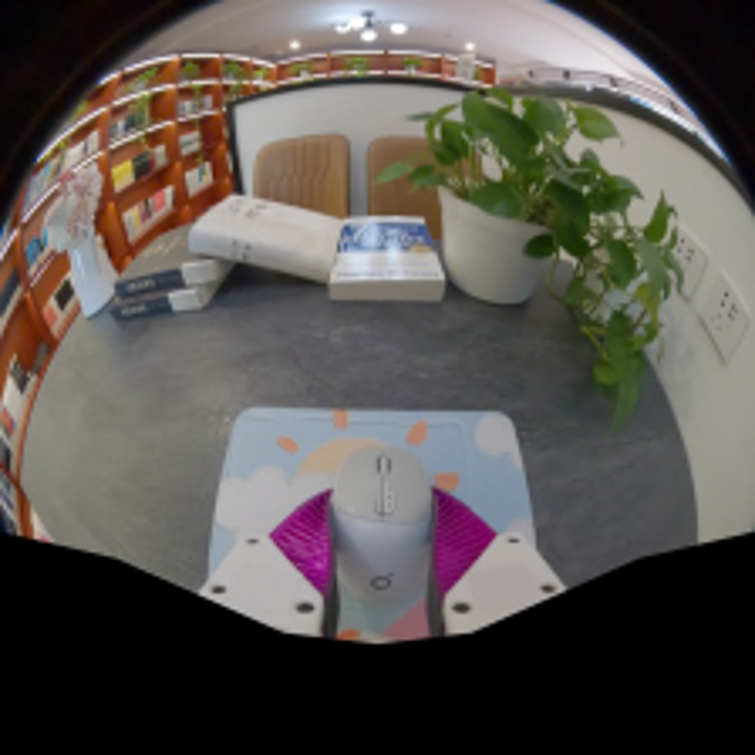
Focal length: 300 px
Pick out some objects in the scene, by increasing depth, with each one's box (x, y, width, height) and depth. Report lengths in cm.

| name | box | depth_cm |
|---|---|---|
| blue mouse pad | [209, 408, 327, 232] | 22.6 |
| gray book | [115, 222, 118, 78] | 33.6 |
| thick white book | [189, 195, 155, 88] | 35.5 |
| thick white book | [327, 216, 118, 84] | 36.8 |
| wooden chair | [367, 135, 75, 104] | 80.2 |
| wooden chair | [253, 135, 98, 84] | 96.9 |

